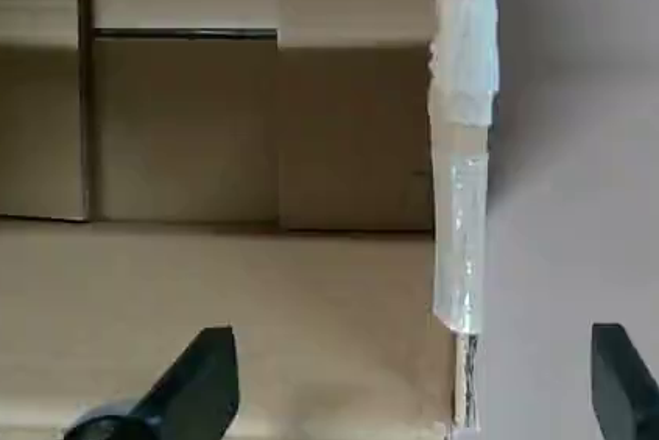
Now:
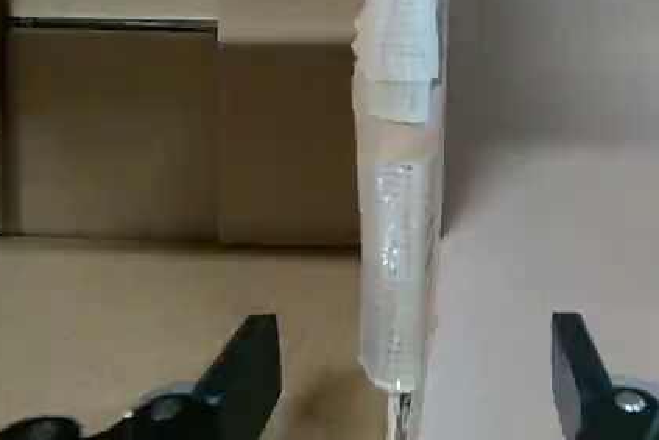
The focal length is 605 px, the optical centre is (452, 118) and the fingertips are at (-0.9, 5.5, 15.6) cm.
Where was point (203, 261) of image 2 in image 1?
[268, 243]
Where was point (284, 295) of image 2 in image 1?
[341, 271]
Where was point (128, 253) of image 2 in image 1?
[202, 236]
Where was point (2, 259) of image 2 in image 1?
[92, 243]
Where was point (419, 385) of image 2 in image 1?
[481, 330]
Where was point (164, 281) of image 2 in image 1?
[234, 259]
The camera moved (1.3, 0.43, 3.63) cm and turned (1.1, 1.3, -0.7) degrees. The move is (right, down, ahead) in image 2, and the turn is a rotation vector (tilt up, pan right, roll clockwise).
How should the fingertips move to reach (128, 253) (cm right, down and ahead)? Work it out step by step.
Same point in image 1: (202, 236)
Lens distortion: small
Corrected for the turn = (202, 236) rotated by (-1.1, -1.3, 0.7) degrees = (183, 246)
Shift in x = 183 - 128 = 55 px
Pixels from centre = 183 - 452 = -269 px
Depth = (focal length * move right - pixels from centre * move ahead) / shift = (605 * 1.3 - (-269) * 3.63) / 55 = (786.5 - (-976.47)) / 55 = 1762.97 / 55 = 32.1 cm
Right of the camera ≈ -17.4 cm
Down from the camera ≈ 7.2 cm
Offset = (right, down, depth) - fingertips = (-17.4, 7.2, 32.1) - (-0.9, 5.5, 15.6) = (-16.5, 1.7, 16.5) cm
Between the fingers? no
